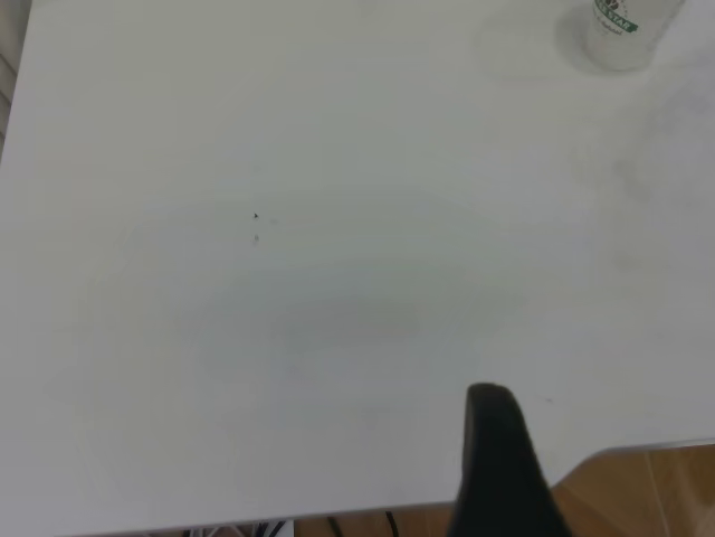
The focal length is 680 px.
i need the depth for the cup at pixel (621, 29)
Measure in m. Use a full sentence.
In this image, the depth of the cup at pixel (621, 29) is roughly 0.557 meters.
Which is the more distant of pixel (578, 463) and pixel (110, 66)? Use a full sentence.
Measured from the camera, the farther of pixel (578, 463) and pixel (110, 66) is pixel (110, 66).
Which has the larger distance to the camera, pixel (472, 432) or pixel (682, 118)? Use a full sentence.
Checking pixel (472, 432) against pixel (682, 118), the farther from the camera turns out to be pixel (682, 118).
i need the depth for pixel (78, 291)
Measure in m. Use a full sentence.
Pixel (78, 291) sits 0.531 meters from the camera.
